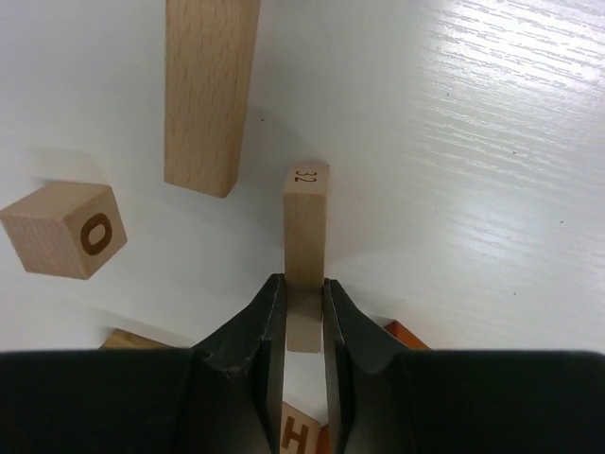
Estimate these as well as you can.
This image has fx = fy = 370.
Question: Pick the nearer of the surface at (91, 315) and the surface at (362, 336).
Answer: the surface at (362, 336)

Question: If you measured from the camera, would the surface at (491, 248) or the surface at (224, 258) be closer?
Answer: the surface at (491, 248)

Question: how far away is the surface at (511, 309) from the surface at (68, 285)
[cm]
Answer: 22.2 centimeters

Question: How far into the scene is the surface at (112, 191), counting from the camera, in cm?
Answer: 16.2 centimeters

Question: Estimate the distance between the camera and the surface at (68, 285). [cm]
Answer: 20.0 centimeters

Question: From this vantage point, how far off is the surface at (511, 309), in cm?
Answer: 15.8 centimeters

